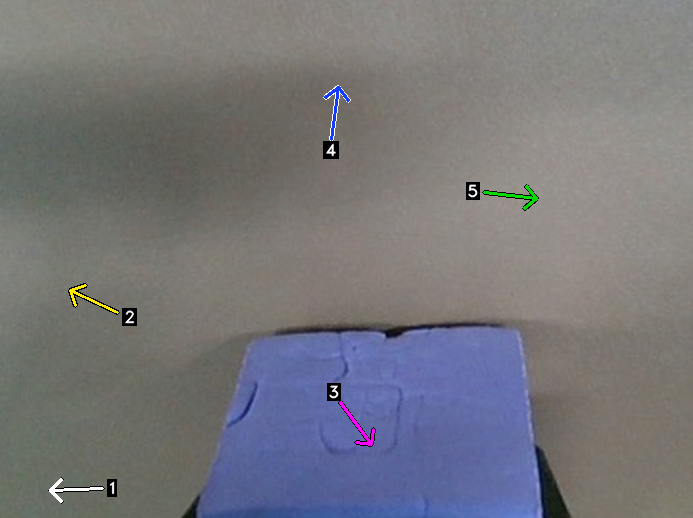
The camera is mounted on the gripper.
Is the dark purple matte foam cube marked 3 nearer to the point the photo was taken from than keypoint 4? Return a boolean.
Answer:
True
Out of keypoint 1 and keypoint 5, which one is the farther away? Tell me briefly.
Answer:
Keypoint 1 is the more distant one.
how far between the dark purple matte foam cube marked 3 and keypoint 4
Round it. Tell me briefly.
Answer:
Somewhere around 3in.
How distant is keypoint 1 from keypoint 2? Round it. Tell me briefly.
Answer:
Roughly 2in in a straight line.
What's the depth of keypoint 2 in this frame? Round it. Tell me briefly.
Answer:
Maybe 7in.
